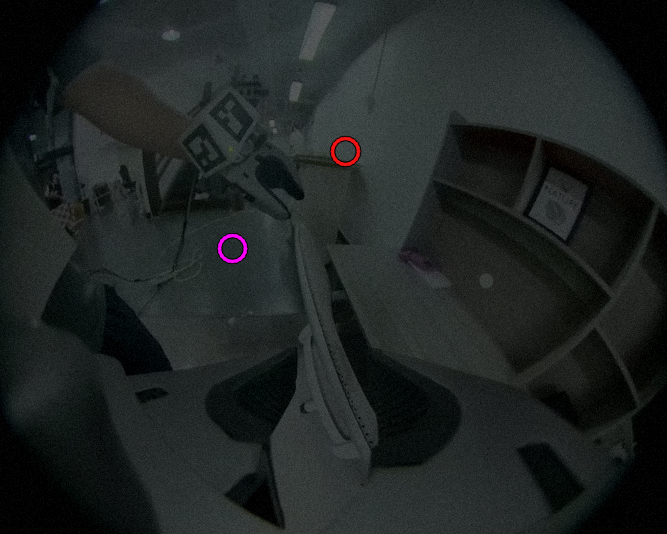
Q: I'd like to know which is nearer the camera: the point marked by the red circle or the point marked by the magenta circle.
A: point marked by the magenta circle
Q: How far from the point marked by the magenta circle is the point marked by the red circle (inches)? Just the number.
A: 60
